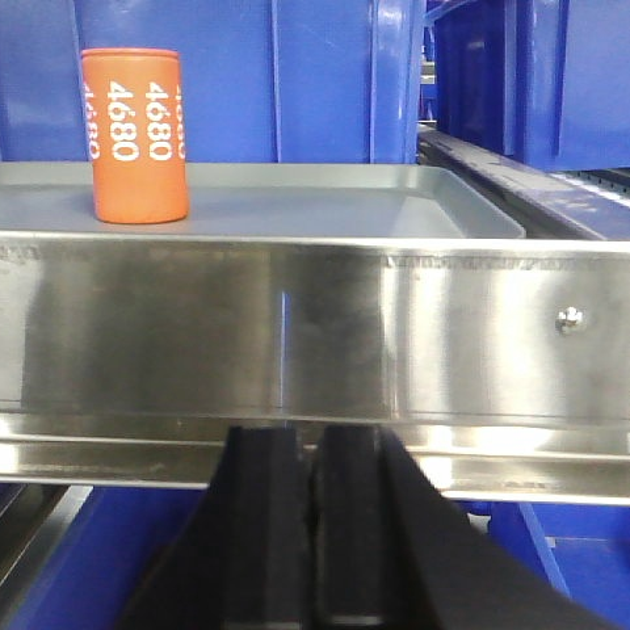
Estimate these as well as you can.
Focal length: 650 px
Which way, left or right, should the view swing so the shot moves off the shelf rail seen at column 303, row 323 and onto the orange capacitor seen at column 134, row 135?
Left.
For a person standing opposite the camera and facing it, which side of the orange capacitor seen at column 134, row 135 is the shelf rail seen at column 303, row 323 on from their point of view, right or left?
Left.
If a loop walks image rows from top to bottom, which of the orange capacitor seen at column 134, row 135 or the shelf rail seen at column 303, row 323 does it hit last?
The shelf rail.
